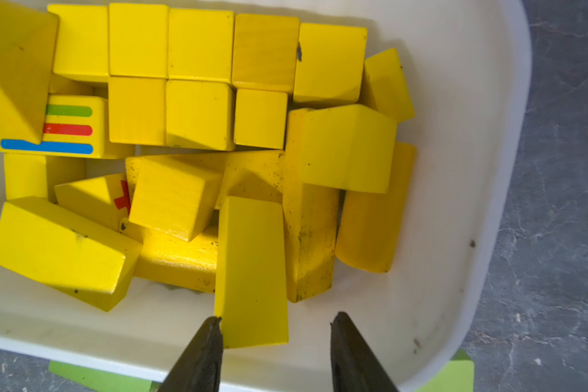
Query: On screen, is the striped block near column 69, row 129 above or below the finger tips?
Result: The striped block near column 69, row 129 appears above the finger tips in the photo.
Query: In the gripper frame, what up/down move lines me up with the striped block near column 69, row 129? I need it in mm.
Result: Go 57 millimeters up.
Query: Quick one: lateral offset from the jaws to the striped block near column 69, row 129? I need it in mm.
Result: 103 millimeters left, approximately.
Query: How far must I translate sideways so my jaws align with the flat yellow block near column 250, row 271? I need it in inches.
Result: Should be 0.4 inches left.
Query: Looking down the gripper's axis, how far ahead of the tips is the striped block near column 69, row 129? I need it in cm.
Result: Estimated 6.4 centimeters.
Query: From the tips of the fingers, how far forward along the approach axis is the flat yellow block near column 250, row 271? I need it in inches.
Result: That'd be 0.8 inches.
